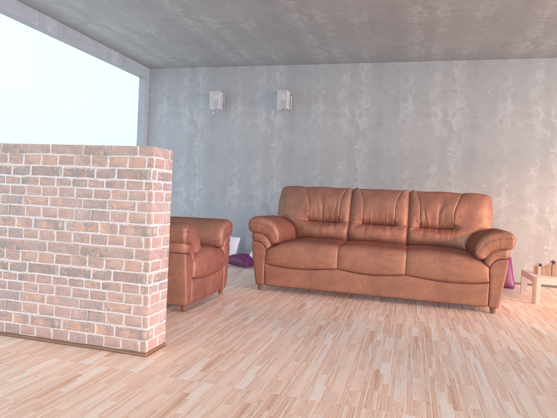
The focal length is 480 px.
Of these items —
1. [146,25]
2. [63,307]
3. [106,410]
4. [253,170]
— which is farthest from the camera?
[253,170]

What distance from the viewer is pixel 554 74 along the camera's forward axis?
5.20m

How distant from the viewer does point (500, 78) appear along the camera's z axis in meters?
5.34

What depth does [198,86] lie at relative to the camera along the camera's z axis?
248 inches

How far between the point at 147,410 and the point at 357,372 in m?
1.02

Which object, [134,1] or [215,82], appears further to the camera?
[215,82]

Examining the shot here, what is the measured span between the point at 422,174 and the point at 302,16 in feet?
7.59

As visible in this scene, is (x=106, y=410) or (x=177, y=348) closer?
(x=106, y=410)

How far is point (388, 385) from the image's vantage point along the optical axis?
220 centimetres

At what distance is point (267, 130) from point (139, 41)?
5.89 feet

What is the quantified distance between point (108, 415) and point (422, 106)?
482cm

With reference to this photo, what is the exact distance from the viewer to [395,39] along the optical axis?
191 inches

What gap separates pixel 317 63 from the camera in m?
5.83

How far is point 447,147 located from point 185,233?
3505mm

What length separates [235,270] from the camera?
5358 millimetres

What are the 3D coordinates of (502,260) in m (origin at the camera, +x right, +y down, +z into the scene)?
(1.74, 0.40, 3.75)

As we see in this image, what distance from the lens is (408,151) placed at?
18.4 ft

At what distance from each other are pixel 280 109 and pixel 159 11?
1.99m

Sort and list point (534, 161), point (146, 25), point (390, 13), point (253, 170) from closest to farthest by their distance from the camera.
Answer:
point (390, 13) → point (146, 25) → point (534, 161) → point (253, 170)

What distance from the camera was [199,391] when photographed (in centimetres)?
203

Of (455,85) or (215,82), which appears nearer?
(455,85)

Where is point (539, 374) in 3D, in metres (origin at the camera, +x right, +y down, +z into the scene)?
(1.32, 0.84, 2.44)

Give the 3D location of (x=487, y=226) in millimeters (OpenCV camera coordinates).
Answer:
(1923, 163, 4447)
